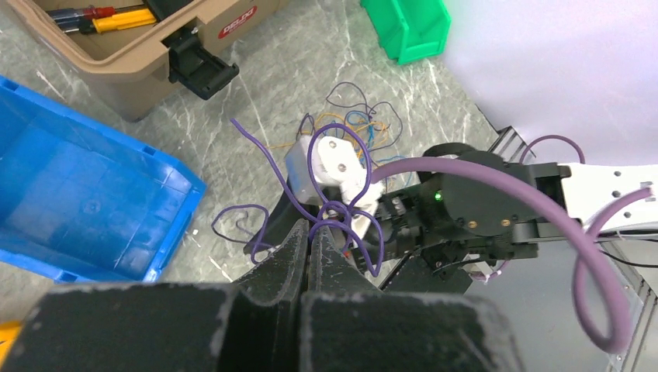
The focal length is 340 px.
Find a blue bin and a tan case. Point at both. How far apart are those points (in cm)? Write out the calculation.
Blue bin: at (102, 195), depth ≈ 42.4 cm
Tan case: at (117, 58), depth ≈ 30.2 cm
Offset in the image plane ≈ 16.0 cm
Depth offset = 42.4 - 30.2 = 12.2 cm
Total distance = sqrt(offset in the image plane^2 + depth offset^2) = sqrt(16.0^2 + 12.2^2) = 20.1 cm
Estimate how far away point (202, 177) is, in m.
0.477
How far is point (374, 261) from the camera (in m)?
0.273
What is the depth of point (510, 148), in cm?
73.1
